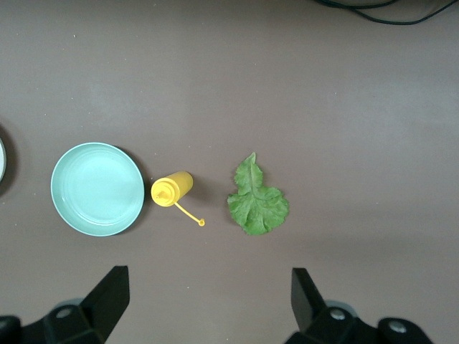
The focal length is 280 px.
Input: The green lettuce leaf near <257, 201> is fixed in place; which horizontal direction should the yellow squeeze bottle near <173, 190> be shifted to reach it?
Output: right
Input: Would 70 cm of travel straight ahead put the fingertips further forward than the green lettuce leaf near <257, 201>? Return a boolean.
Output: true
